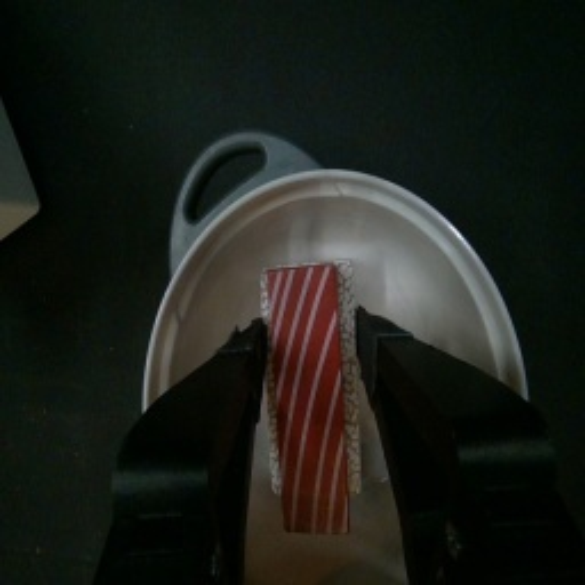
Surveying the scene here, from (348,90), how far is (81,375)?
0.160m

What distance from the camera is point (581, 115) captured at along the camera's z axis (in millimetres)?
137

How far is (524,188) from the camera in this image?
0.464 feet

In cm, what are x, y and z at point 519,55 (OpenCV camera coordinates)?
(8.9, -7.0, 13.9)

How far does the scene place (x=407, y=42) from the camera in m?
0.144

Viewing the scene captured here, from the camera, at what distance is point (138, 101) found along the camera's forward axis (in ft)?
0.531

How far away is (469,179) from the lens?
5.68 inches

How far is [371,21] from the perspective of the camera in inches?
5.74

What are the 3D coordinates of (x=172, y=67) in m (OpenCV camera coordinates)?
(-0.053, -0.075, 0.159)

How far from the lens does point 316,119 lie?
0.496 ft

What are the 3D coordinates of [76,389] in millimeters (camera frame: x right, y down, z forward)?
(-106, 36, 176)

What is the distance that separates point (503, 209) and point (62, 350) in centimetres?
20.7

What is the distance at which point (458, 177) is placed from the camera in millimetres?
145

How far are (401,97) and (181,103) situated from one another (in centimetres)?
9.5

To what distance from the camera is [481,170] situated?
0.143 meters

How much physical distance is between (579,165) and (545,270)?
0.033 metres

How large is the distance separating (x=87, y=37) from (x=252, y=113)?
0.084 meters

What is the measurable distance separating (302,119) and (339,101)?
0.053 feet
